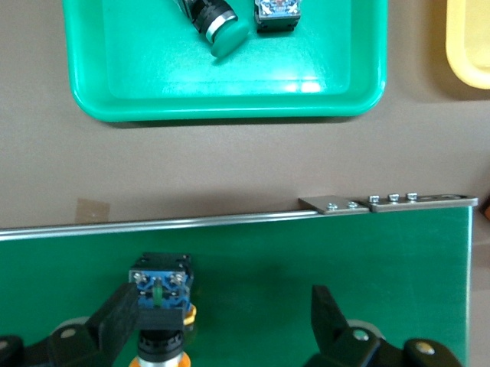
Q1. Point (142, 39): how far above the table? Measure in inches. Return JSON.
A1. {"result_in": 0.0}

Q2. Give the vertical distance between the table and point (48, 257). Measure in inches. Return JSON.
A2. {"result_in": 2.8}

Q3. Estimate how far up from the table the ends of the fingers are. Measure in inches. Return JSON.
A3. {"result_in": 4.4}

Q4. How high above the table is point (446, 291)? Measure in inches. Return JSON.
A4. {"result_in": 2.6}

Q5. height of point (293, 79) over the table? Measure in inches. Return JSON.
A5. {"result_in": 0.0}

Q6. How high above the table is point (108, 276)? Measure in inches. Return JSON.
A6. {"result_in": 2.8}

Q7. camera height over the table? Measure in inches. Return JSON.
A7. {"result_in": 10.5}

